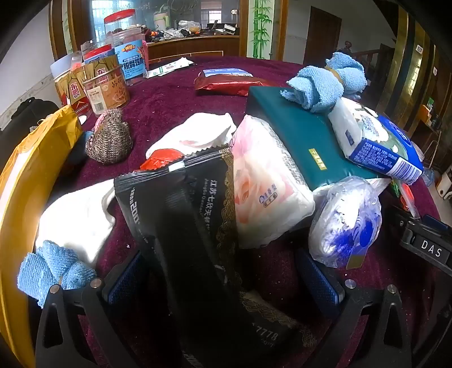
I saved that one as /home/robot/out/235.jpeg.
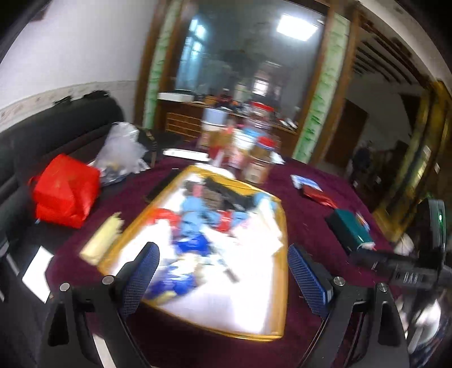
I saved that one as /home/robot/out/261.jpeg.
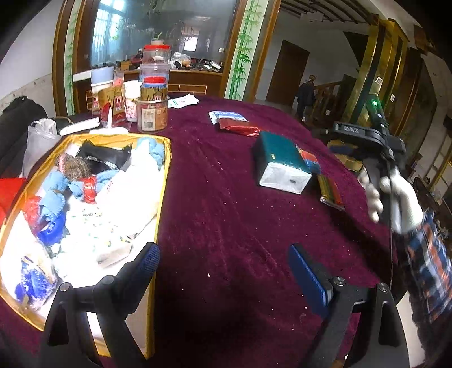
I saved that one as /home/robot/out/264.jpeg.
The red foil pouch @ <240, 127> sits 44.9 cm from the camera.
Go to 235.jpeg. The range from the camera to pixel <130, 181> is 7.3 cm.
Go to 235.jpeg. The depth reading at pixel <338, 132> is 9.3 cm.
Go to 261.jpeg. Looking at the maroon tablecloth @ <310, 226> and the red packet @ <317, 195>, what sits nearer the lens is the maroon tablecloth.
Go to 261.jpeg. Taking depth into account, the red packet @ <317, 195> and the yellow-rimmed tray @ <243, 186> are 29.4 cm apart.
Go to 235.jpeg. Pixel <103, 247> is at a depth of 10.8 cm.
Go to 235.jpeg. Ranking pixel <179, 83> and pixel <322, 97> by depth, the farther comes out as pixel <179, 83>.
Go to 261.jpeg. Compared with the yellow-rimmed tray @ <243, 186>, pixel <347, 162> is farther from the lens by 371.0 cm.
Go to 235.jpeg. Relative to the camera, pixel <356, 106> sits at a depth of 8.0 cm.
